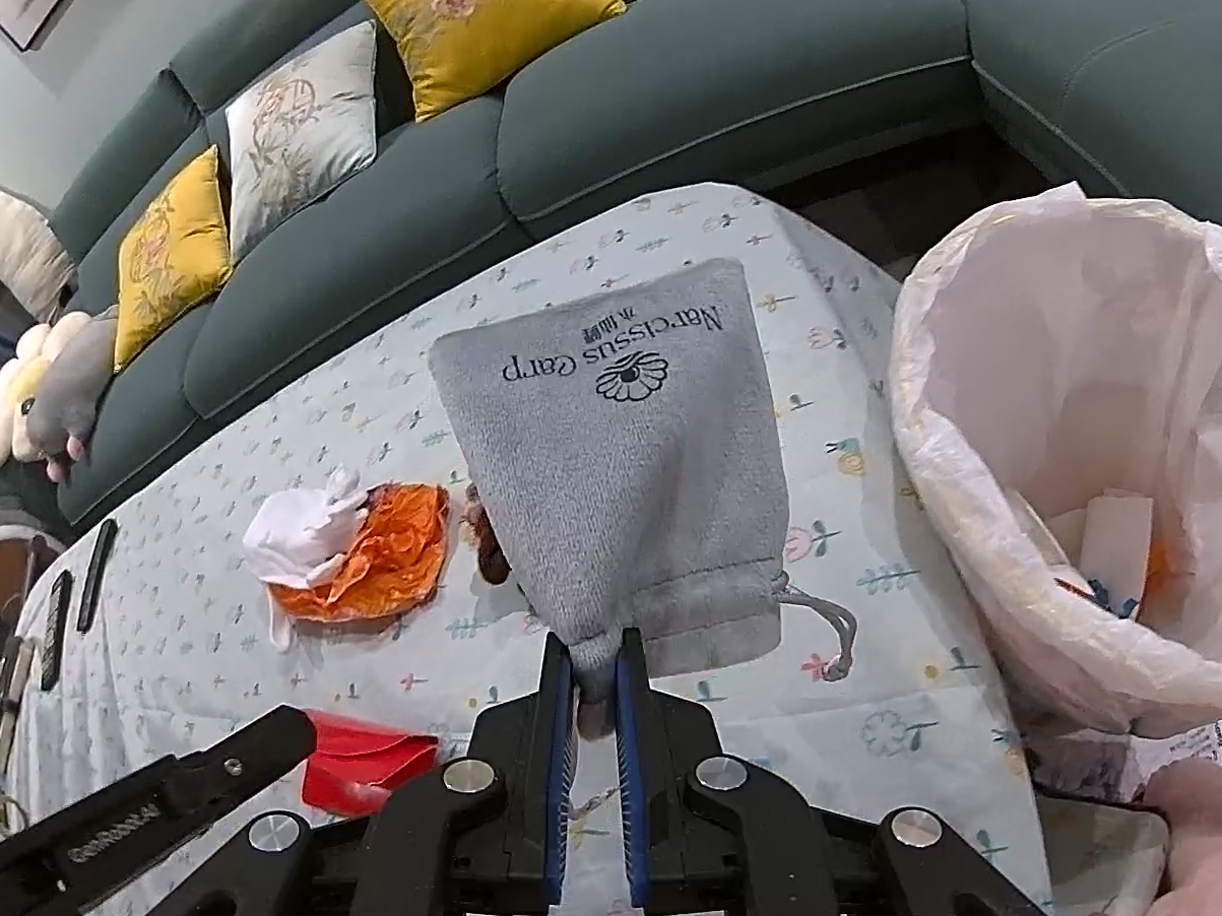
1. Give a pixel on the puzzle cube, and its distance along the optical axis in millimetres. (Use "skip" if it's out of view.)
skip
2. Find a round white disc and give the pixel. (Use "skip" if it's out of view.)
skip
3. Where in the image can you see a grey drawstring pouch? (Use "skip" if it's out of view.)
630,465
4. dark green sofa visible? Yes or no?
Yes
